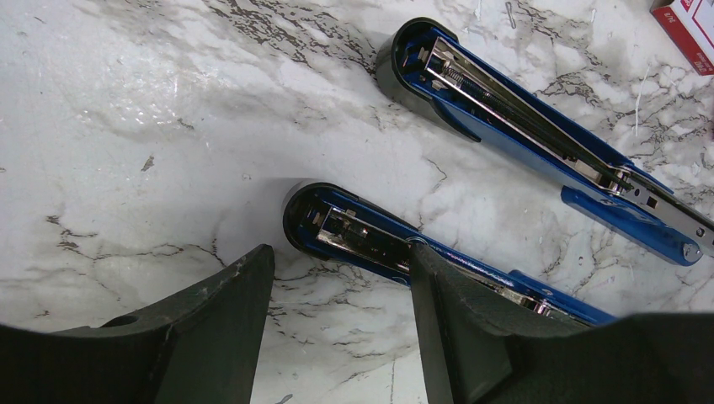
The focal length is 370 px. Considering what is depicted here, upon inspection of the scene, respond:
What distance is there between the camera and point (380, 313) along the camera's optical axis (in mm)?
182

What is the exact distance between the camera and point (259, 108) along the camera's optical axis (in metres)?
0.141

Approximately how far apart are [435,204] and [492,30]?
0.086m

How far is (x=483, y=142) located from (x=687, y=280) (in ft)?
0.757

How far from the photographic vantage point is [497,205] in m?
0.194

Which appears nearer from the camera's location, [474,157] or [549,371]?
[549,371]

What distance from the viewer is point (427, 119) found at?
0.551ft

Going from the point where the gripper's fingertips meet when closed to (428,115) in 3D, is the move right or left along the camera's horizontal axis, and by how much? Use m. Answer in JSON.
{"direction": "right", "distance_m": 0.038}

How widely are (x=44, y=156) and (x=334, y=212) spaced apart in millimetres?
100

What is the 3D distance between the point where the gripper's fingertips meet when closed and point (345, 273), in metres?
0.024

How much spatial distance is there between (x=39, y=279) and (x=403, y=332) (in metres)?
0.154

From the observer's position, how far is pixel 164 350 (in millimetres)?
63

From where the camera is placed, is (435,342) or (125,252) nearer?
(435,342)

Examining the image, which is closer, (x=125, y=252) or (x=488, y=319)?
(x=488, y=319)

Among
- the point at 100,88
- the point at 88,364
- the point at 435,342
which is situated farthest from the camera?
the point at 100,88

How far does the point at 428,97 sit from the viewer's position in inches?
5.47

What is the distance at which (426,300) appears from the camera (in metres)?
0.115

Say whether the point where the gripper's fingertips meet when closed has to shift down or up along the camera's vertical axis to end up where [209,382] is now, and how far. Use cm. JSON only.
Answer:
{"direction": "down", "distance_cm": 2.1}

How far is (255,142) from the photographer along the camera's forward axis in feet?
0.471

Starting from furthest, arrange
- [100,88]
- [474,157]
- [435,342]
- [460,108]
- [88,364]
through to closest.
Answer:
[474,157] → [460,108] → [100,88] → [435,342] → [88,364]

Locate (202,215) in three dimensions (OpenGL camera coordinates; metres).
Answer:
(-0.062, -0.004, -0.142)

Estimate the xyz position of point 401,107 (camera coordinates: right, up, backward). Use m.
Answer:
(0.018, 0.044, -0.163)

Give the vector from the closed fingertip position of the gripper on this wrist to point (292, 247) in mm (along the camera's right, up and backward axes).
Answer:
(-22, 1, -9)

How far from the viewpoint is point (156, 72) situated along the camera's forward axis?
12.7 centimetres

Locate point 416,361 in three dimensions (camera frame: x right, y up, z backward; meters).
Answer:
(0.030, -0.084, -0.197)

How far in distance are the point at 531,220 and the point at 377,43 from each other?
129mm

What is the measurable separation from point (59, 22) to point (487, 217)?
7.59 inches
